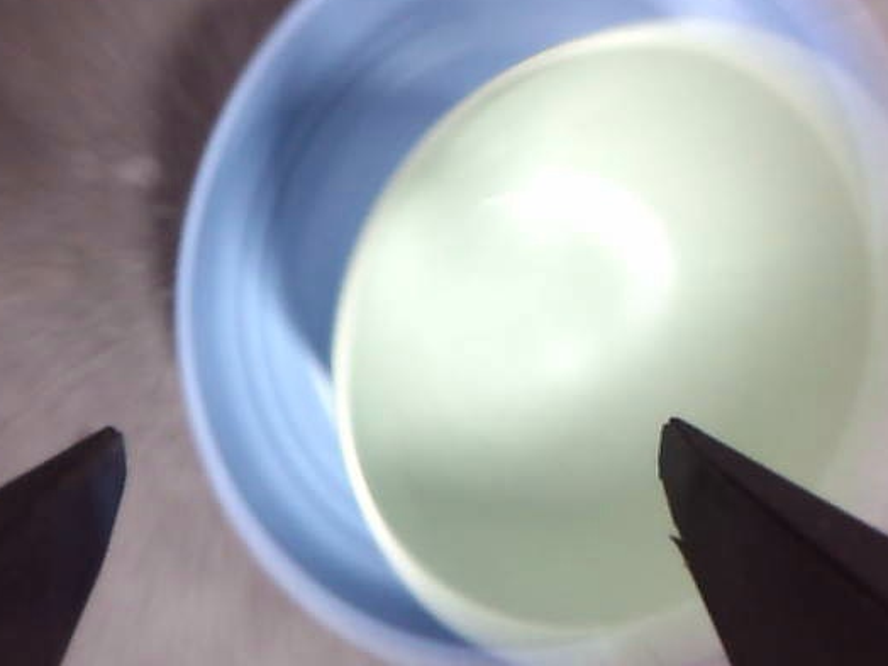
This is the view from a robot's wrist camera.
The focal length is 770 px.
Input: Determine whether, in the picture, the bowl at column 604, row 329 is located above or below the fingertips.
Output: Above
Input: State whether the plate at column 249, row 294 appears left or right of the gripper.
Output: Left
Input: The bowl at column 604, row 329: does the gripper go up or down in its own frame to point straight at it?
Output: Down
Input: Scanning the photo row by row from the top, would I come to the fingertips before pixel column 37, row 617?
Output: Yes
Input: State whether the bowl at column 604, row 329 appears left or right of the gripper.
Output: Right
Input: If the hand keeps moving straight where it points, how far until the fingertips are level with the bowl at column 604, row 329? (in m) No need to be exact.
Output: 0.10 metres
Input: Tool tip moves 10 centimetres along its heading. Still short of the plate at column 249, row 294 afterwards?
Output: No
